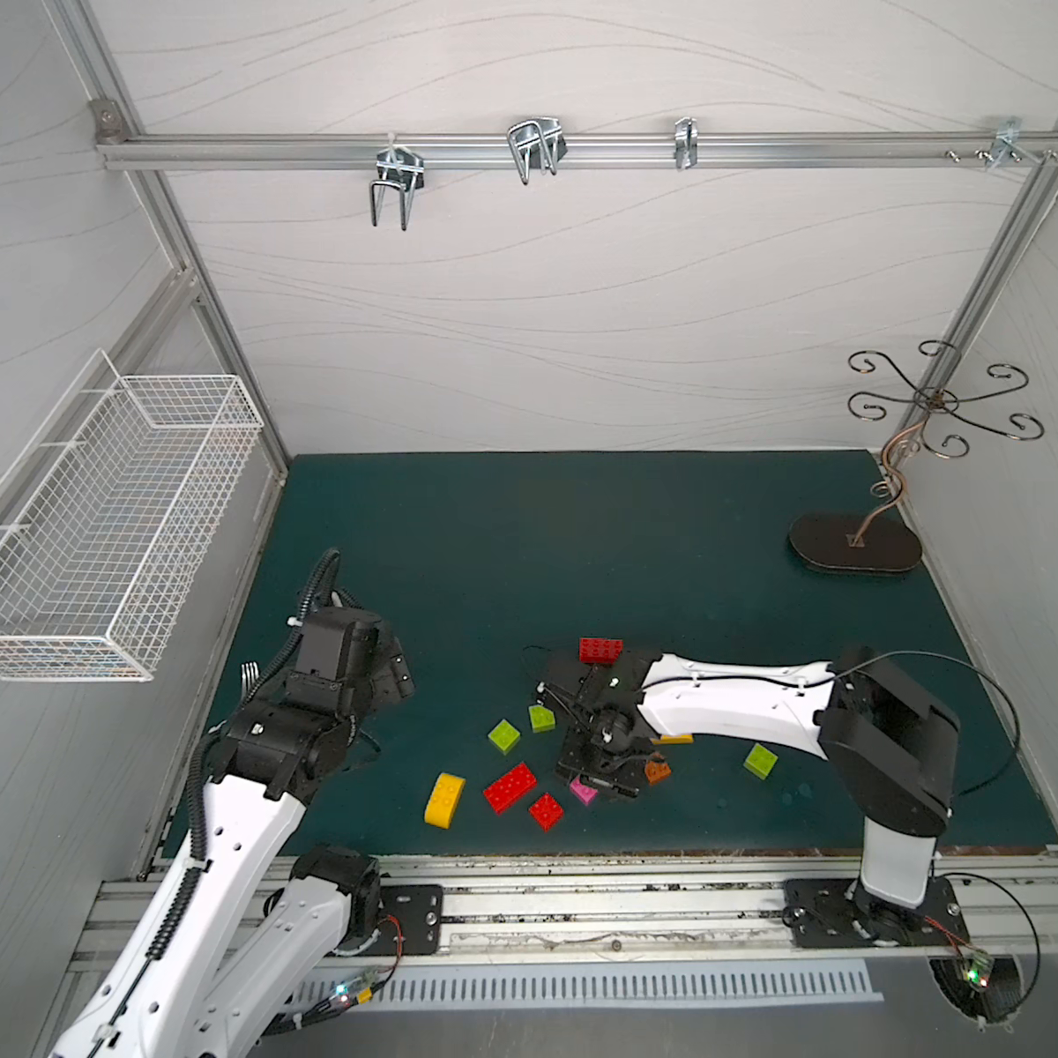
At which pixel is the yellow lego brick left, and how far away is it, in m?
(448, 789), 0.832 m
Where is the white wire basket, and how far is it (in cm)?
(84, 554), 69.9 cm
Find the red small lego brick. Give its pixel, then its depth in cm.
(547, 811), 81.3 cm
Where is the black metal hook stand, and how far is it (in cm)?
(832, 540), 110.0 cm
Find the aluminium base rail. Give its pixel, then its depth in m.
(522, 908), 0.766 m
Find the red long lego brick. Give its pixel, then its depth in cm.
(506, 793), 82.6 cm
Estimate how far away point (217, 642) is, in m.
1.05
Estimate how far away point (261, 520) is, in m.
1.20
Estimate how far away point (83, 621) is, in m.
0.65
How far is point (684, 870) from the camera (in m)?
0.81
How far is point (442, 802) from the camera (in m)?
0.82
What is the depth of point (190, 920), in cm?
42.3
